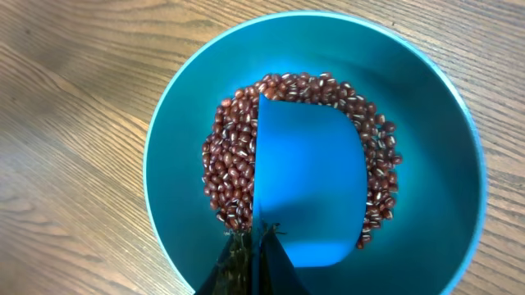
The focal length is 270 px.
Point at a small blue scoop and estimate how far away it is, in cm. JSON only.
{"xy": [310, 168], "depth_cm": 10.2}
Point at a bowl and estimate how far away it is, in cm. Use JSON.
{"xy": [413, 261], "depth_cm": 13.9}
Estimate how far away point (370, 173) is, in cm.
17.0
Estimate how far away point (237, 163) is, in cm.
18.0
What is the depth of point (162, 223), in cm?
15.7
